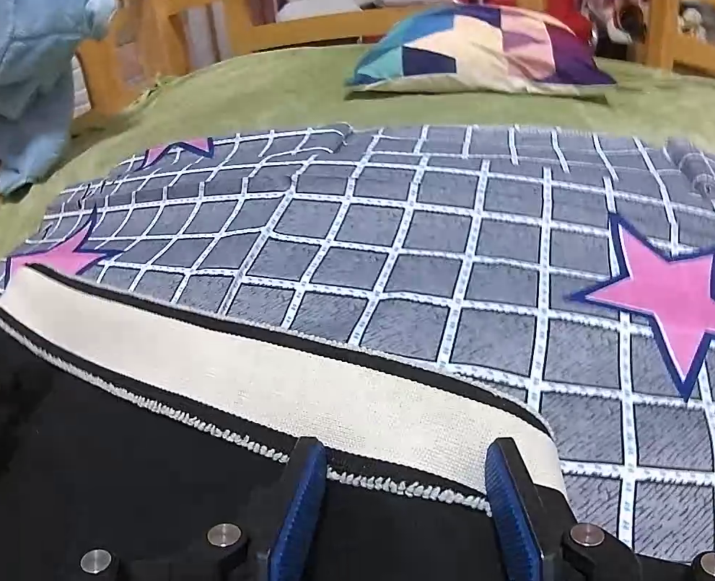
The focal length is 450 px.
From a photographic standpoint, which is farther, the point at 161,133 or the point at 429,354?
the point at 161,133

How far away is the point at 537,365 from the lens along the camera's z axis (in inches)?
7.13

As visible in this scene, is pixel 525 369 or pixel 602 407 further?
pixel 525 369

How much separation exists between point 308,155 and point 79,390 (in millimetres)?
281

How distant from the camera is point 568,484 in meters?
0.138

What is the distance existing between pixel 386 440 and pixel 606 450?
92 millimetres

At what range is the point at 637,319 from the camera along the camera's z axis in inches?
7.52

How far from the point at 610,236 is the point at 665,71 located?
709mm

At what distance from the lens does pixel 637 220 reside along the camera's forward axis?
25.0 cm

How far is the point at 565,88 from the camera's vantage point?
49.6 centimetres

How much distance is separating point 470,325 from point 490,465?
4.27 inches

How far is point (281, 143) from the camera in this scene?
0.421 meters

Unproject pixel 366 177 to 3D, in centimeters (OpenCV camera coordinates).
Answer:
(0.6, -8.3, 32.0)

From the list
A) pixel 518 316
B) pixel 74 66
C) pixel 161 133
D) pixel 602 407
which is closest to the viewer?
pixel 602 407

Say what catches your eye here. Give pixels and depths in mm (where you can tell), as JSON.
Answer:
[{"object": "patchwork pillow", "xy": [479, 47], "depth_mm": 523}, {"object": "wide cream waistband", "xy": [284, 367]}, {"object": "grey checked blanket", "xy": [472, 252], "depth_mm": 247}, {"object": "green sheet", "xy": [270, 79], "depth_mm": 740}, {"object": "blue plush", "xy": [3, 43]}]

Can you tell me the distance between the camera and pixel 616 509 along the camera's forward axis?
0.125 meters

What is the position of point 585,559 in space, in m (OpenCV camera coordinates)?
(0.039, 0.046, 0.059)

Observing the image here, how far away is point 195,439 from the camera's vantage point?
136 millimetres
